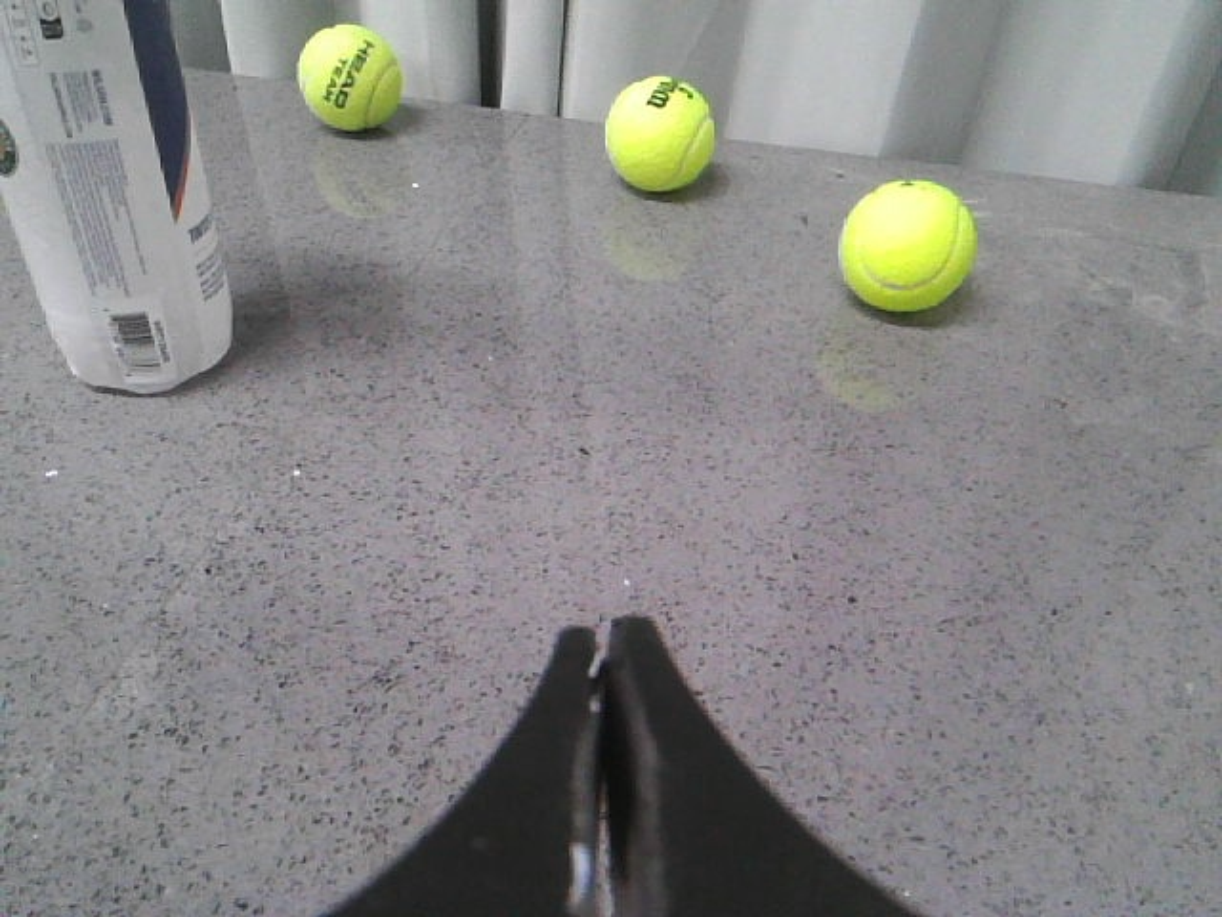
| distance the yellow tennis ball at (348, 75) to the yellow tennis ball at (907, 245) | 36.9 cm |
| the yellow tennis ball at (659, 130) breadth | 6.7 cm |
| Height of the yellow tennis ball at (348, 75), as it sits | 6.1 cm |
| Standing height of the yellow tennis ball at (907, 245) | 6.1 cm |
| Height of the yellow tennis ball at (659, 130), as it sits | 6.1 cm |
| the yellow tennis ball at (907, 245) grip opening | 6.6 cm |
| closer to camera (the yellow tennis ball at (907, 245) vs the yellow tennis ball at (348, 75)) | the yellow tennis ball at (907, 245) |
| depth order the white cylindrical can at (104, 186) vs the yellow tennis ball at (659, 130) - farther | the yellow tennis ball |
